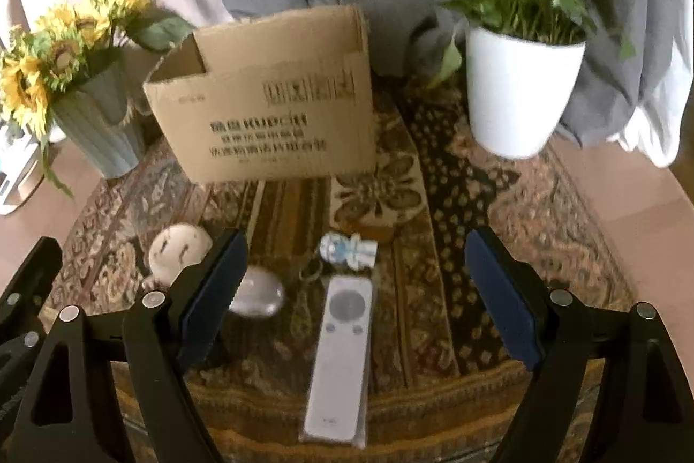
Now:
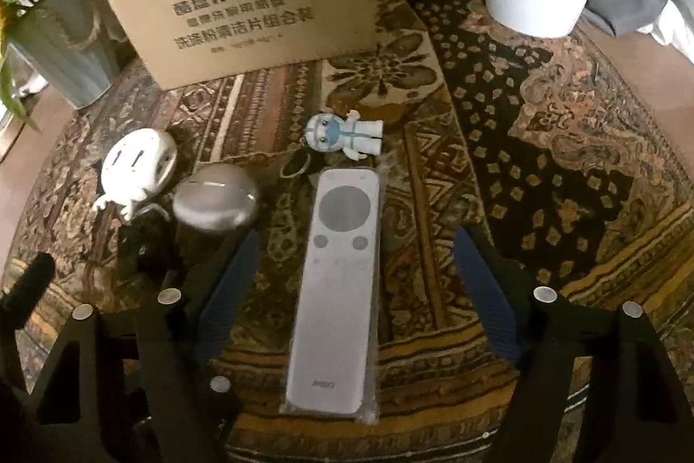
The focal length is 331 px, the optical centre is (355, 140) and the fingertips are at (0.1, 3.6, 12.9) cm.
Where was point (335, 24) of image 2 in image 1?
[344, 154]
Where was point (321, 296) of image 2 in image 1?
[329, 364]
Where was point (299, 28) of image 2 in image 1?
[314, 154]
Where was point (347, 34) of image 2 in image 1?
[353, 161]
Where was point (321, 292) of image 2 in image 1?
[329, 362]
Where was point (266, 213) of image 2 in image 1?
[289, 304]
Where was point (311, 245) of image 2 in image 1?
[323, 330]
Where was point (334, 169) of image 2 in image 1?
[340, 275]
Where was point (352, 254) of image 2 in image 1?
[352, 337]
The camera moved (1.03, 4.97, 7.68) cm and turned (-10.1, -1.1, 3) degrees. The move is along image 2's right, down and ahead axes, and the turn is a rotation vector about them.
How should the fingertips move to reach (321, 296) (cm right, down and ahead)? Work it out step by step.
In image 1: (329, 364)
Lens distortion: significant, but it mostly cancels in the depth
Corrected for the turn = (329, 364) rotated by (10.1, 1.1, -3) degrees = (347, 288)
Shift in x = 347 - 321 = 26 px
Pixels from centre = 347 - 355 = -8 px
Depth = (focal length · move right - pixels from centre · move ahead) / shift = (331 · 1.03 - (-8) · 7.68) / 26 = (340.93 - (-61.44)) / 26 = 402.37 / 26 = 15.5 cm
Right of the camera ≈ -1.8 cm
Down from the camera ≈ 7.9 cm
From the fingertips = (right, down, depth) - fingertips = (-1.8, 7.9, 15.5) - (0.1, 3.6, 12.9) = (-1.9, 4.3, 2.6) cm
Between the fingers? no
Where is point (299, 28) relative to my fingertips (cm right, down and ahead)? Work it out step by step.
In image 1: (314, 154)
Lens distortion: too large to triangulate
Estimated depth ≈ 26.3 cm
Right of the camera ≈ -4.7 cm
Down from the camera ≈ -9.4 cm
From the fingertips = (right, down, depth) - fingertips = (-4.7, -9.4, 26.3) - (0.1, 3.6, 12.9) = (-4.8, -13.0, 13.4) cm
Between the fingers? no
